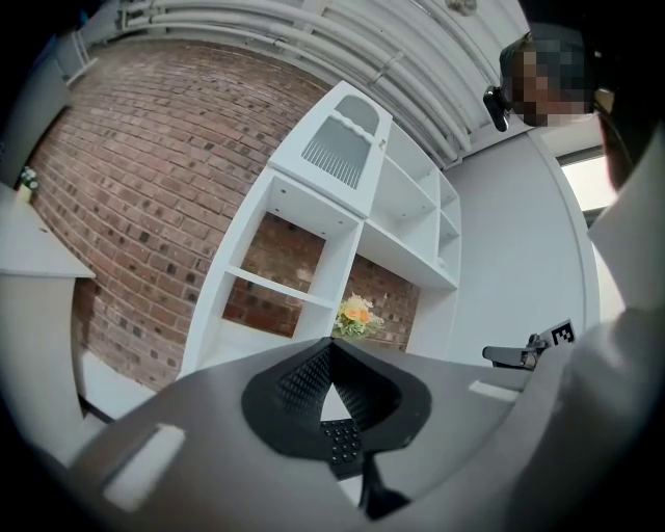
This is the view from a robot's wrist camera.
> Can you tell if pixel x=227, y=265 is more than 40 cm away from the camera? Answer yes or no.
no
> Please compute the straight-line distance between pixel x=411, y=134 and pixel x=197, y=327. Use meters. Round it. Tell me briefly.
Pixel x=197, y=327 lies at a distance from pixel x=411, y=134 of about 1.86 m.
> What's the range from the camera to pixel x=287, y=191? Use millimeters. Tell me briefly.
From the lens, pixel x=287, y=191 is about 403 mm away.
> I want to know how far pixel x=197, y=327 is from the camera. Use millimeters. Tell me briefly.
Along the camera's viewing axis, pixel x=197, y=327 is 240 mm out.
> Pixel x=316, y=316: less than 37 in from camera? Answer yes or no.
yes
